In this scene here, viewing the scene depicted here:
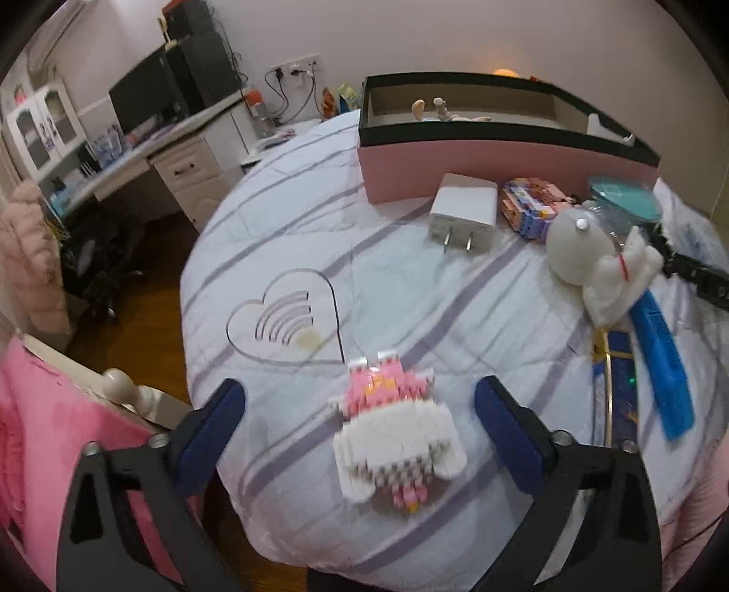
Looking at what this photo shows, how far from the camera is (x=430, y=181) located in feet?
0.585

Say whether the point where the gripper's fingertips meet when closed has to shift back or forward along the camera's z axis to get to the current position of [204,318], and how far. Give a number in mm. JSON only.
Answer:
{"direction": "forward", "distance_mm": 25}

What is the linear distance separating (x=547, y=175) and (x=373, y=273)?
152 mm

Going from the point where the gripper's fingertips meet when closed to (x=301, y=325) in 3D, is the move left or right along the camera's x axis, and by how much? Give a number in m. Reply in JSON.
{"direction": "left", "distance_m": 0.028}

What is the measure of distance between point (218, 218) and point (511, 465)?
26.5 centimetres

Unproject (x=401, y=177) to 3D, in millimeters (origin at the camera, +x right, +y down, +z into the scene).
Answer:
(30, -84, 178)

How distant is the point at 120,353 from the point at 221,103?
1368 millimetres

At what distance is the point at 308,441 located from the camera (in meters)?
0.105

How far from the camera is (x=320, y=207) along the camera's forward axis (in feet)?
0.654

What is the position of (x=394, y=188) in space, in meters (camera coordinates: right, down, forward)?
(0.026, -0.078, 0.185)

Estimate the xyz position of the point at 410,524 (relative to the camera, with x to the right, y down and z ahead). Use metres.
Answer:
(0.020, 0.084, 0.078)

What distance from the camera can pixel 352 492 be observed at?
0.082 metres

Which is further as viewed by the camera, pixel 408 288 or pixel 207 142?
pixel 207 142

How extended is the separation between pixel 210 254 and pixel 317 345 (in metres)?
0.125

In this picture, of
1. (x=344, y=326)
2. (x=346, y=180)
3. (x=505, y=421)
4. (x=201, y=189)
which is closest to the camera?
(x=505, y=421)

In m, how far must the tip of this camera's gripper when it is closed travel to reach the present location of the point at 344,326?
0.023

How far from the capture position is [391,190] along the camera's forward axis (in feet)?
0.611

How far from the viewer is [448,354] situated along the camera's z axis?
0.117 metres

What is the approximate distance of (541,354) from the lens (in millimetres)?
107

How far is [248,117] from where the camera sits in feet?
3.397

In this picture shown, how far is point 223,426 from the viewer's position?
85 mm

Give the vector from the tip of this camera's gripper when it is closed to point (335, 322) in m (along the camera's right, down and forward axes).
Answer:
(-0.011, -0.024, 0.007)

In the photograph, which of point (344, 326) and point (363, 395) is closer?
point (363, 395)

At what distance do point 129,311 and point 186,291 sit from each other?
1690 millimetres

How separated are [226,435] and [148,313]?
1620mm

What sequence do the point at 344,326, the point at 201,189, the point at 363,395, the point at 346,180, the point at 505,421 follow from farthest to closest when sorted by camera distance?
1. the point at 201,189
2. the point at 346,180
3. the point at 344,326
4. the point at 363,395
5. the point at 505,421

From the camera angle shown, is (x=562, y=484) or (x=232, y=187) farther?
(x=232, y=187)
